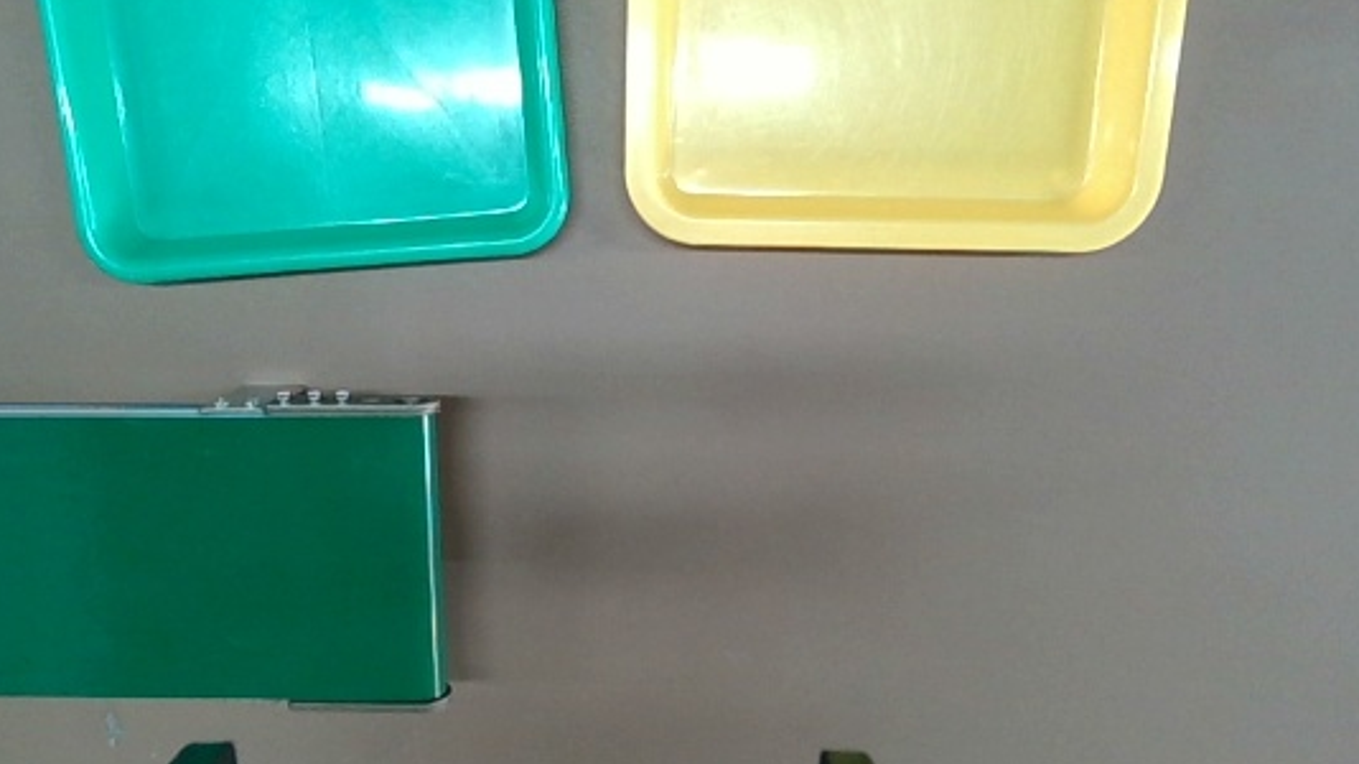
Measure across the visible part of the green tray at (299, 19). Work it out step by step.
True size: about 25.1 cm
Edges: (46, 44), (551, 7)
Size in pixels = sqrt((551 - 46)^2 + (44 - 7)^2) = 506 px
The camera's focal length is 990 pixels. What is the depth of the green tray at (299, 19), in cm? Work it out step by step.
Depth = focal length * true size / size in pixels = 990 * 25.1 / 506 = 49.1 cm
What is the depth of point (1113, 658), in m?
0.565
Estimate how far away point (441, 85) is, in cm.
50.6
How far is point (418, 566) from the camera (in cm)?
49.2
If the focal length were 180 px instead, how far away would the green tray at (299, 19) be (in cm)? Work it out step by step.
Depth = focal length * true size / size in pixels = 180 * 25.1 / 506 = 8.9 cm
